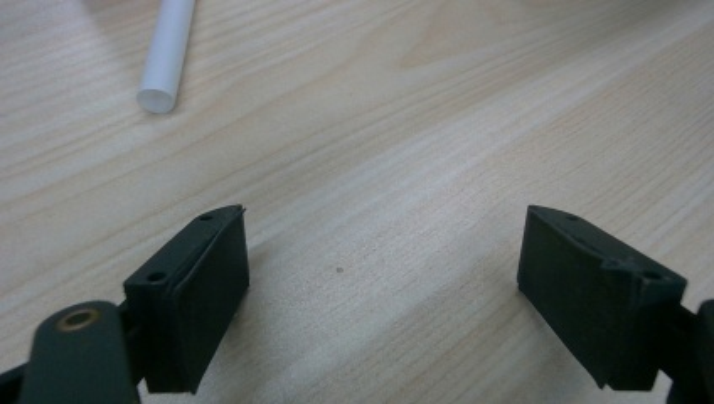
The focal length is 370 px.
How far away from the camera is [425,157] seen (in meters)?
0.13

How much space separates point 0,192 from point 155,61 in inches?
2.50

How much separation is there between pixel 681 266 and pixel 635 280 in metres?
0.07

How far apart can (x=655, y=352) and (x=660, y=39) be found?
0.555 ft

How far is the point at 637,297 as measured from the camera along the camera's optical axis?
6.0 cm

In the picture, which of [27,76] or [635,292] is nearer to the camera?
[635,292]

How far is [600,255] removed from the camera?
0.07m

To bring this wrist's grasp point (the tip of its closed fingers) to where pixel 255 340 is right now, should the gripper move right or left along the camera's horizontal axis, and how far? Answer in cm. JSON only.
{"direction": "left", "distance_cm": 3.6}

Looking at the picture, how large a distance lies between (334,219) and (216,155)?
0.153 feet

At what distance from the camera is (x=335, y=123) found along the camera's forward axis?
0.13m

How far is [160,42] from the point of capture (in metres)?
0.14

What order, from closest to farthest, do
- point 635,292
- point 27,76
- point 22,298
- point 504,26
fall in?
point 635,292
point 22,298
point 27,76
point 504,26

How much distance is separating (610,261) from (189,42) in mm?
163

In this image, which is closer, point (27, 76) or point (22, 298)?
point (22, 298)

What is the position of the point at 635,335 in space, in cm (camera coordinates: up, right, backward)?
(-2.3, 4.8, -6.2)

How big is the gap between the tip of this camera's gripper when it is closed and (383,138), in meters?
0.03

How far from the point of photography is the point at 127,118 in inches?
5.10

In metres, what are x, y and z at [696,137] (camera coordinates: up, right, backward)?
(0.025, 0.129, -0.138)

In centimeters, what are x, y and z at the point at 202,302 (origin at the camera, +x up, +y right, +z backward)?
(-1.9, -2.9, -6.8)

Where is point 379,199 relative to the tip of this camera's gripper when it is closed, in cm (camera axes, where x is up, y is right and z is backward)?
(0.8, -0.2, -0.4)

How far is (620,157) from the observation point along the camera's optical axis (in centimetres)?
13.1

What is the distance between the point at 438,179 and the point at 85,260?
0.359ft

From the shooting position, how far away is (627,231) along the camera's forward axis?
0.12m

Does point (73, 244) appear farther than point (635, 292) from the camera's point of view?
Yes

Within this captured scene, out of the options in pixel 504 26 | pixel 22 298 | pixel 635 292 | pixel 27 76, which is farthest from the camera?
pixel 504 26

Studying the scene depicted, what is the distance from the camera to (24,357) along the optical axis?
84 mm

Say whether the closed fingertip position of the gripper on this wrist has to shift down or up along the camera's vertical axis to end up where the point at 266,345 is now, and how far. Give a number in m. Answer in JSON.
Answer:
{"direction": "down", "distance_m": 0.030}
